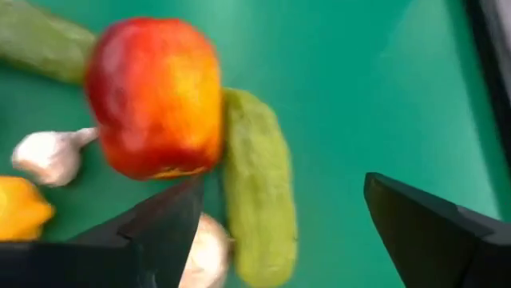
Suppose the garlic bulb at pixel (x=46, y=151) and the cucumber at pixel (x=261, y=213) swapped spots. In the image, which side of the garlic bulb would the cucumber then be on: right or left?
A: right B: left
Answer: B
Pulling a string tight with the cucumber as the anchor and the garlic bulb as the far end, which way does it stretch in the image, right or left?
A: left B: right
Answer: A
